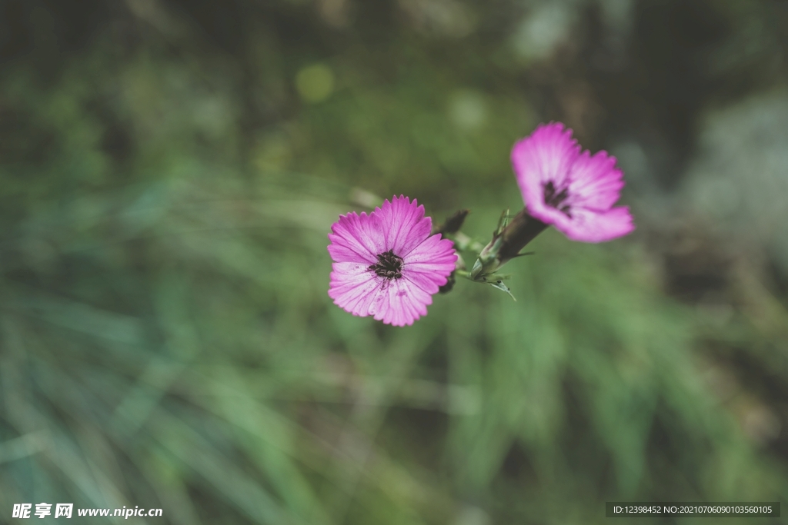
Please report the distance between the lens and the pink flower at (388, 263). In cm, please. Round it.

10 centimetres

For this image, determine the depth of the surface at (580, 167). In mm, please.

109 millimetres

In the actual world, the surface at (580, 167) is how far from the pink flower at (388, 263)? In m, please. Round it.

0.04 metres

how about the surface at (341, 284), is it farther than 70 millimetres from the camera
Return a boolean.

true

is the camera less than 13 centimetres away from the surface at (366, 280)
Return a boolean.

true

